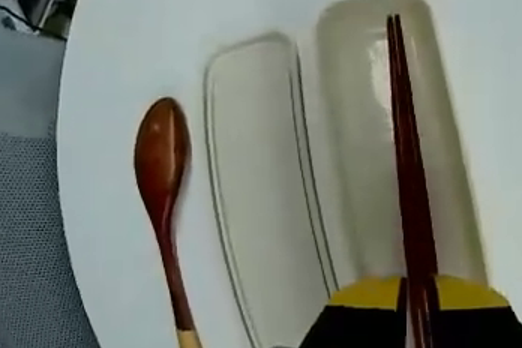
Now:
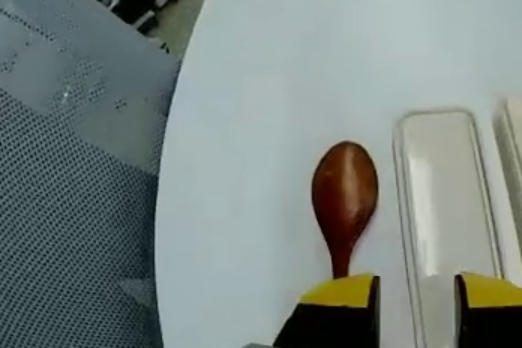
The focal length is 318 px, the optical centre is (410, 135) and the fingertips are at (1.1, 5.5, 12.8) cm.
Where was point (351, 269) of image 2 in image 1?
[177, 240]
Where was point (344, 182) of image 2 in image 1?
[158, 148]
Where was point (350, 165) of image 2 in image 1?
[163, 128]
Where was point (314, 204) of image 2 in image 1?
[137, 177]
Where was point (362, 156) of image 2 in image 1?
[174, 114]
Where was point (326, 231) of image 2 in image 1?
[147, 205]
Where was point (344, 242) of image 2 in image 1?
[160, 213]
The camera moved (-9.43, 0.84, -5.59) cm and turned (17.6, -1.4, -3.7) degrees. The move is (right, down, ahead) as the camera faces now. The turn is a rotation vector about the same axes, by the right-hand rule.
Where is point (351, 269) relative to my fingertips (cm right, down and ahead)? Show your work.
Same point in image 1: (177, 240)
Lens distortion: too large to triangulate
Estimated depth ≈ 16.8 cm
Right of the camera ≈ -3.4 cm
Down from the camera ≈ 7.7 cm
Offset = (right, down, depth) - fingertips = (-3.4, 7.7, 16.8) - (1.1, 5.5, 12.8) = (-4.5, 2.2, 4.0) cm
Between the fingers? no
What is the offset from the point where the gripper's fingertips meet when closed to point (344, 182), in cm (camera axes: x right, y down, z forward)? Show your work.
Same point in image 1: (158, 148)
Lens distortion: too large to triangulate
Estimated depth ≈ 17.9 cm
Right of the camera = (x - centre x) · depth / focal length = (344 - 410) · 17.9 / 318 = -3.7 cm
Down from the camera = (y - centre y) · depth / focal length = (182 - 135) · 17.9 / 318 = 2.6 cm
Offset = (right, down, depth) - fingertips = (-3.7, 2.6, 17.9) - (1.1, 5.5, 12.8) = (-4.8, -2.9, 5.1) cm
Between the fingers? no
